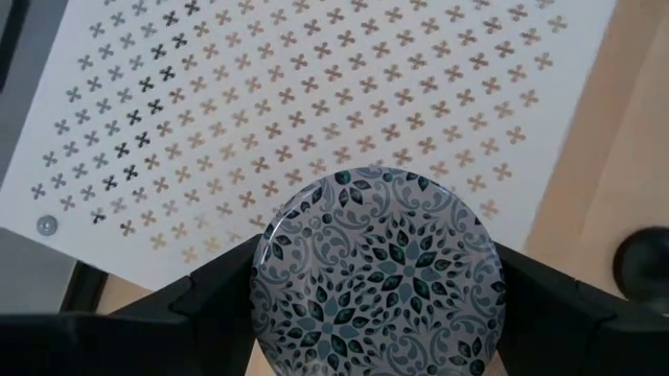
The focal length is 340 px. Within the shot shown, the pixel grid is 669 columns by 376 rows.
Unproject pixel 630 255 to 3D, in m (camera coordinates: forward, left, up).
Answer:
(0.269, -0.236, -0.051)

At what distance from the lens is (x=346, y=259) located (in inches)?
3.15

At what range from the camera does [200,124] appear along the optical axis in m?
0.143

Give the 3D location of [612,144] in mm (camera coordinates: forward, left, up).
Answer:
(274, -224, 38)

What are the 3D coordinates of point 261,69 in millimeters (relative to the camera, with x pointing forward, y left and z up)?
(145, 33, 52)

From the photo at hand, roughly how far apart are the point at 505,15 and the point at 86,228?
188mm

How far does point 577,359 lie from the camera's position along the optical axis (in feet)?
0.207

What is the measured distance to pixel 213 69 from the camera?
0.144 metres

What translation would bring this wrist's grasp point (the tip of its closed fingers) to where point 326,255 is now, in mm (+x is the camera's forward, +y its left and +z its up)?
(-30, 13, 4)

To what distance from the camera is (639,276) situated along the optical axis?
0.869 feet

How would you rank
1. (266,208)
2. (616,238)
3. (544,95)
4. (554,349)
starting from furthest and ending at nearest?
(616,238) > (266,208) > (544,95) > (554,349)

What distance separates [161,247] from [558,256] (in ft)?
0.956

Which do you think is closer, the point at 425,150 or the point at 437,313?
the point at 437,313

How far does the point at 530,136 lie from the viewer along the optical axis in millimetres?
115

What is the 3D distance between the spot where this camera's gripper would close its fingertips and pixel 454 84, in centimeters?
6.5

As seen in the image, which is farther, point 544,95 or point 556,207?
point 556,207

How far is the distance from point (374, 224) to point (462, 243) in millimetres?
21

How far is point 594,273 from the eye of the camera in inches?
10.78

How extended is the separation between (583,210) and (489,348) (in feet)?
0.853

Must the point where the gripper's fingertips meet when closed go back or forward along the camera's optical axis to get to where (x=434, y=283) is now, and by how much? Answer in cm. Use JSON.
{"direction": "back", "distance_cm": 3.1}

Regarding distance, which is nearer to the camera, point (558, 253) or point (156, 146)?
point (156, 146)

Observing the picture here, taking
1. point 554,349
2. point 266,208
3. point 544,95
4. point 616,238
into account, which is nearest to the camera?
point 554,349

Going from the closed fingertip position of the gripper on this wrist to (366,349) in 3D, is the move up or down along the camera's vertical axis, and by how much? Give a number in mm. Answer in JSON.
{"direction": "down", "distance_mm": 18}

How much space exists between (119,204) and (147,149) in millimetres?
27

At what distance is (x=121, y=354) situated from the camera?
0.043 meters

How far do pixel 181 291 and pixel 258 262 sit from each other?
0.018 meters

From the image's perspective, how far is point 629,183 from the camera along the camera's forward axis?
272mm
